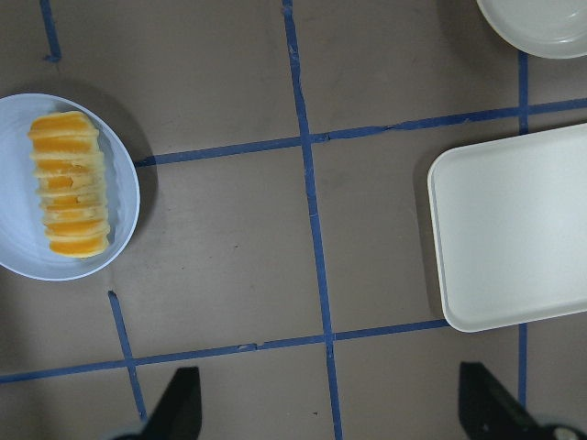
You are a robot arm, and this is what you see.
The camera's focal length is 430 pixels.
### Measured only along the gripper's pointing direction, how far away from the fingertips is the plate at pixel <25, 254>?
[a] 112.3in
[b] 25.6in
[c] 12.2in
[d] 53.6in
[c] 12.2in

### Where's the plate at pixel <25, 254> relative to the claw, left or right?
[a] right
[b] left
[b] left

